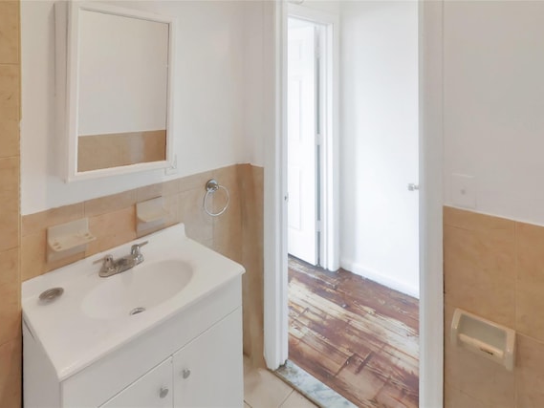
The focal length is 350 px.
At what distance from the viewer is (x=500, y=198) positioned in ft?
3.64

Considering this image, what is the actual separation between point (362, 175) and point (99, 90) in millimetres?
2077

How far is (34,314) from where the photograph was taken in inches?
41.1

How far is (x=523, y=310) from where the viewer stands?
111cm

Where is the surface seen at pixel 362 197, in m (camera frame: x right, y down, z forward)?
(0.74, -0.05, 2.84)

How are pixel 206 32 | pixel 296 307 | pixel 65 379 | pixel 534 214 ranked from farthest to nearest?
pixel 296 307
pixel 206 32
pixel 534 214
pixel 65 379

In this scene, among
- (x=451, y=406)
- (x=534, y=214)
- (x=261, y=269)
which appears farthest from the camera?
(x=261, y=269)

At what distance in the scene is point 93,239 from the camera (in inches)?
48.2

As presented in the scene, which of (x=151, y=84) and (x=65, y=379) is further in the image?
(x=151, y=84)

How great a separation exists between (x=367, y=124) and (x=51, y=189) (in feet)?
7.20

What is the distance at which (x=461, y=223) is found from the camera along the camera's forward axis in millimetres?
1198

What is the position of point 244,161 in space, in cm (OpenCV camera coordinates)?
(-15, -23, 187)

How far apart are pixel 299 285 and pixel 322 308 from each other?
363 mm

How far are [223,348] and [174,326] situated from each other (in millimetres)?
276

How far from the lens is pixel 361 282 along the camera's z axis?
2.86 meters

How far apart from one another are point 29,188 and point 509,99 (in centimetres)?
151

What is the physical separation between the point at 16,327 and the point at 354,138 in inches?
95.5

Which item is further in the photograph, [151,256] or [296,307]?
[296,307]

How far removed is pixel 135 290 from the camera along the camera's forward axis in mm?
1322

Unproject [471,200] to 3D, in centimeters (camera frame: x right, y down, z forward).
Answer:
(66, -1, 116)

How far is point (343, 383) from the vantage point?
6.03ft

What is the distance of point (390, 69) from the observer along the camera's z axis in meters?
2.48
